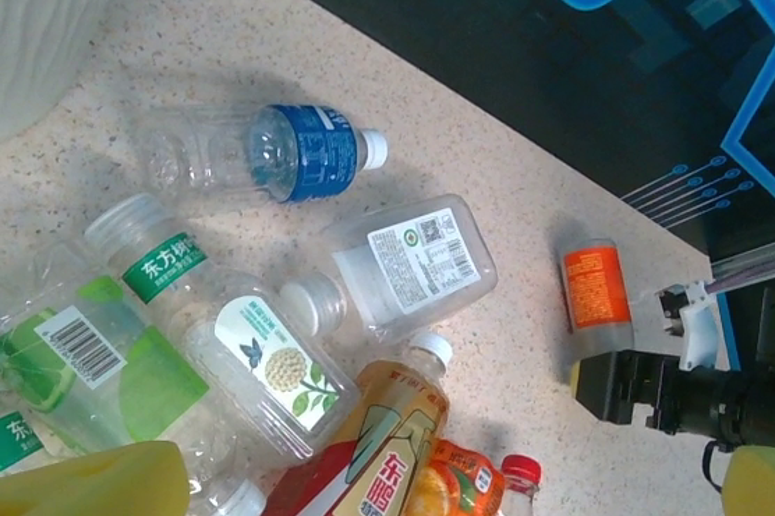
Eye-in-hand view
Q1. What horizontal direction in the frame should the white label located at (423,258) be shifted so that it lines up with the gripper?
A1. right

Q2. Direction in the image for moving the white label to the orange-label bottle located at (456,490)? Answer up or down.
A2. down

